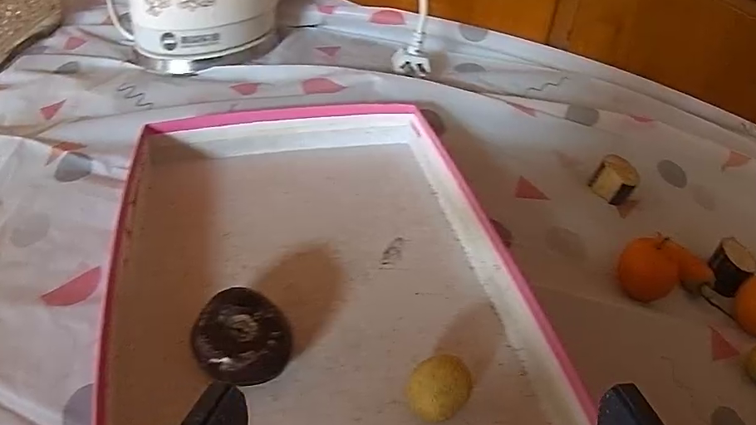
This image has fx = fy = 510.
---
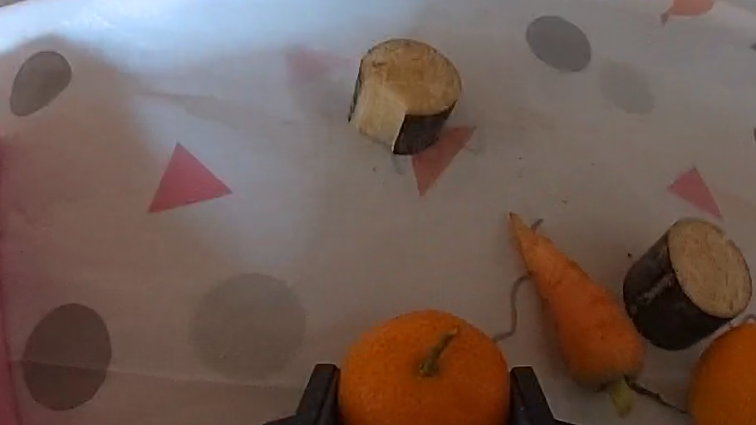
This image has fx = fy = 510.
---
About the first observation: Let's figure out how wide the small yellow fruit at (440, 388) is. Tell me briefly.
Best guess: 2.8 cm.
